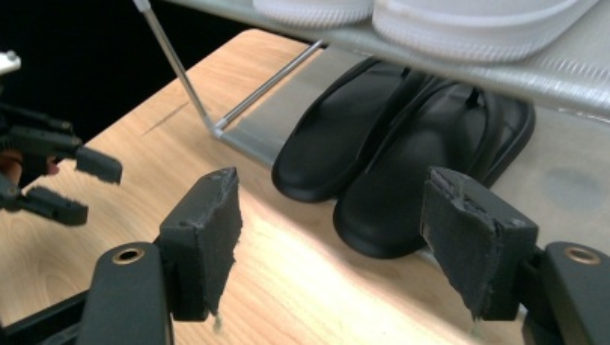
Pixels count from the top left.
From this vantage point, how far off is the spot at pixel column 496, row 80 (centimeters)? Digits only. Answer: 13.7
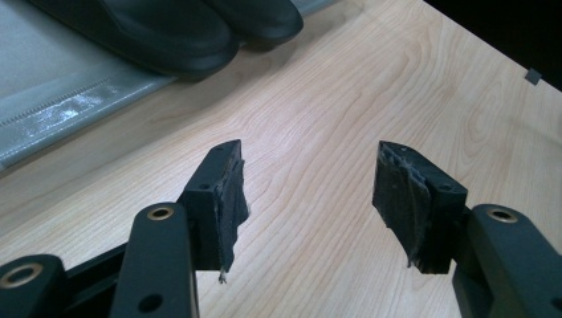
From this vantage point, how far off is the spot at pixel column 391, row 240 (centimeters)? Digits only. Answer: 22.1
